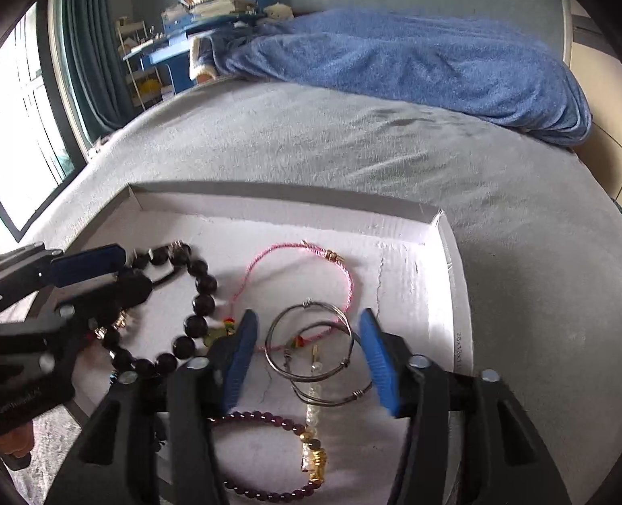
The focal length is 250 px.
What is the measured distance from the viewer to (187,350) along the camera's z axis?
11.7 cm

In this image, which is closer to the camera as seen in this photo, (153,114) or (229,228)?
(229,228)

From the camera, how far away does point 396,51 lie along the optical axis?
19.47 inches

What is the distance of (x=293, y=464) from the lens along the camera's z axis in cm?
8.5

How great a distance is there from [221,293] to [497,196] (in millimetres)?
305

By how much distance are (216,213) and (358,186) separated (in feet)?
0.45

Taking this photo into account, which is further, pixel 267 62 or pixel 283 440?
pixel 267 62

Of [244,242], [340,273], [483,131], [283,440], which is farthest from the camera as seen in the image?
[483,131]

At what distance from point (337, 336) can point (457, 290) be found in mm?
68

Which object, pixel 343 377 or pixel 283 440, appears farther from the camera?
pixel 343 377

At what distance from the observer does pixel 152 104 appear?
4.685 feet

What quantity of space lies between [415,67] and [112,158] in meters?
0.77

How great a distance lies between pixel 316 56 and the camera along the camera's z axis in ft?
1.93

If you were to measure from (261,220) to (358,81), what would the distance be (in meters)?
0.62

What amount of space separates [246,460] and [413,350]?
0.11 m

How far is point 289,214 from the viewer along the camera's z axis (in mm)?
181

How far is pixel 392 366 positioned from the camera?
2.90 inches

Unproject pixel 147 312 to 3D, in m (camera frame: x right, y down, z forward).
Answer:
(-0.115, 0.042, 0.143)

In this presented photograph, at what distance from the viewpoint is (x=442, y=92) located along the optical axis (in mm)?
501

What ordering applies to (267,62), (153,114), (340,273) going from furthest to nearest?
1. (267,62)
2. (153,114)
3. (340,273)

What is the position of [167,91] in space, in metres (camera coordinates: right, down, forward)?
(-1.072, -1.219, 1.340)

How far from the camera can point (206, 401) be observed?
6.1cm

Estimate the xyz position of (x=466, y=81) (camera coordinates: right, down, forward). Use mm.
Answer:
(435, -477, 461)
